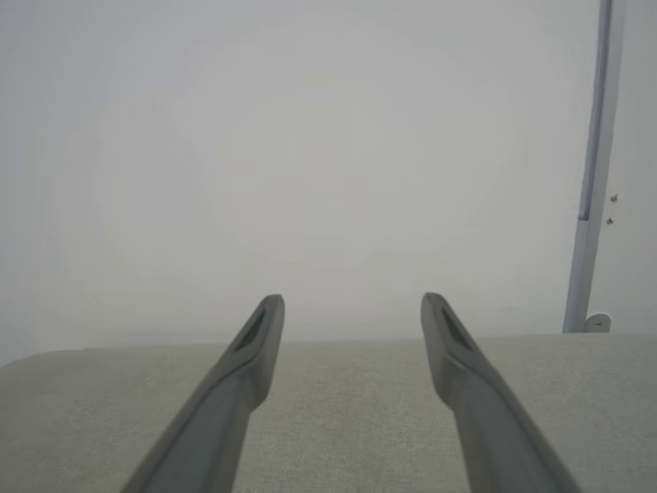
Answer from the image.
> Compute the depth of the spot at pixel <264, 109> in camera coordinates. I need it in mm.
516 mm.
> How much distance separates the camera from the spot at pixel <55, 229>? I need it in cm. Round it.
It's 66 cm away.
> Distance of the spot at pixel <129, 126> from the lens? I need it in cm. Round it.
56 cm from the camera.
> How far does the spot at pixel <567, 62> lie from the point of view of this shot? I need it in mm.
It's roughly 424 mm from the lens.
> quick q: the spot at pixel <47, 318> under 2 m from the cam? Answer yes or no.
Yes
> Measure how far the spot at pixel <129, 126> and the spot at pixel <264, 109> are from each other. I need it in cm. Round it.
It's about 23 cm.
